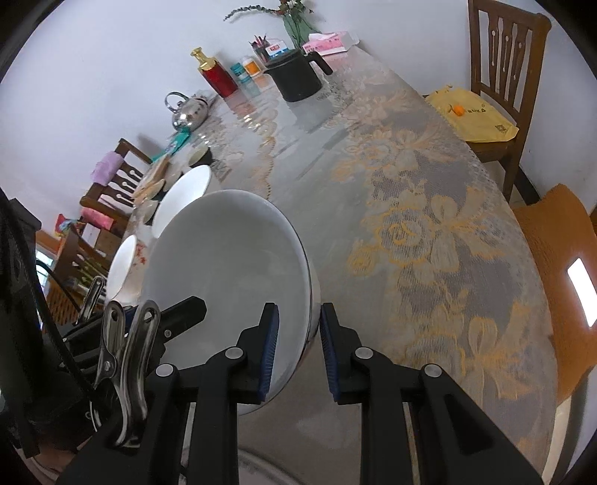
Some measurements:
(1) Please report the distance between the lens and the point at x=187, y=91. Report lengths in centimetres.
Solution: The camera is 79.7 cm from the point at x=187, y=91.
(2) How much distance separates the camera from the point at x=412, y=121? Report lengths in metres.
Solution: It's about 0.251 m away.
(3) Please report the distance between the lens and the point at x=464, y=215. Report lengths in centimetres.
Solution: The point at x=464, y=215 sits about 17.1 cm away.
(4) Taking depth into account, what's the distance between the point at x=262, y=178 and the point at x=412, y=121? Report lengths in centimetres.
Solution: Around 23.3 cm.
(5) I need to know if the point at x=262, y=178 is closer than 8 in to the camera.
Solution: no
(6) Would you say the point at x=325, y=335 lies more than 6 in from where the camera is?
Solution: no
